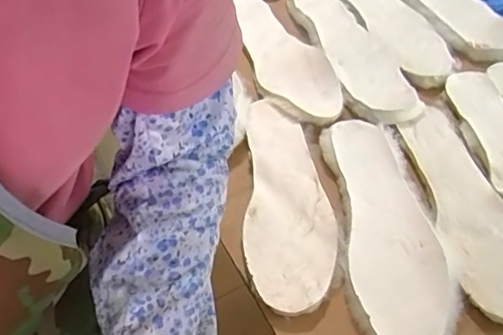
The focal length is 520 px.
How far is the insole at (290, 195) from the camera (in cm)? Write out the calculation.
Opposite edges: (290, 118), (289, 316)
Real size ≈ 21.2 cm
Size in the image = √((290 - 289)² + (316 - 118)²) = 198 px
Distance = focal length × real size / size in the image = 520 × 21.2 / 198 = 55.7 cm
